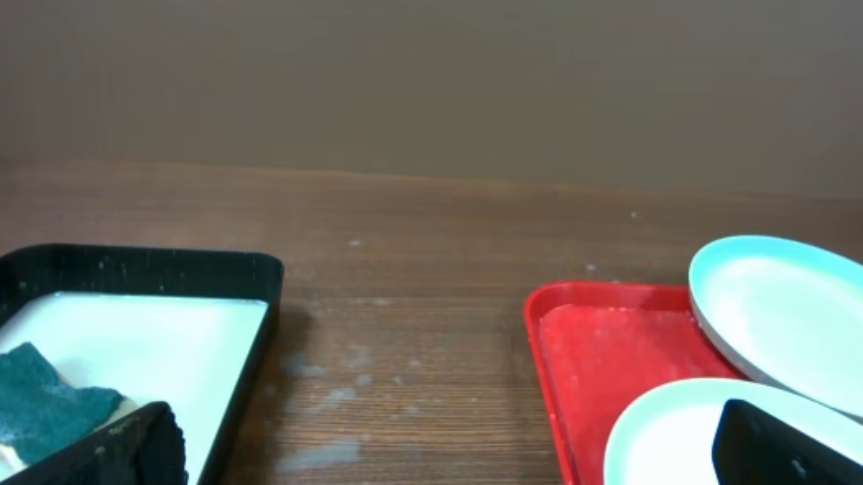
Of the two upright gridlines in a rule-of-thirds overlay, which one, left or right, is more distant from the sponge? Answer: right
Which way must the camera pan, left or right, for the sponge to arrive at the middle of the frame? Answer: left
